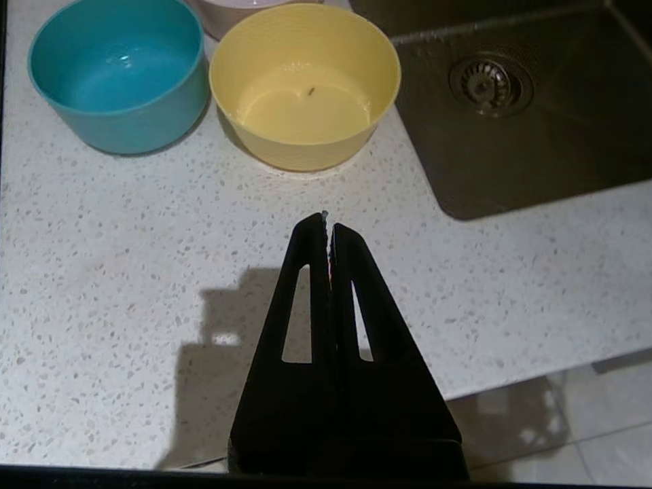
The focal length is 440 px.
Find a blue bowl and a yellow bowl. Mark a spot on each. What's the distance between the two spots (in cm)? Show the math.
Blue bowl: at (118, 70), depth ≈ 32.9 cm
Yellow bowl: at (305, 65), depth ≈ 32.6 cm
Difference in the image plane ≈ 13.9 cm
Depth difference = 32.9 - 32.6 = 0.3 cm
Distance = sqrt(difference in the image plane^2 + depth difference^2) = sqrt(13.9^2 + 0.3^2) = 13.9 cm
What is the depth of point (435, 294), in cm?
26.2
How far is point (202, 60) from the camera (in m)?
0.284
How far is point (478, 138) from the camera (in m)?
0.309
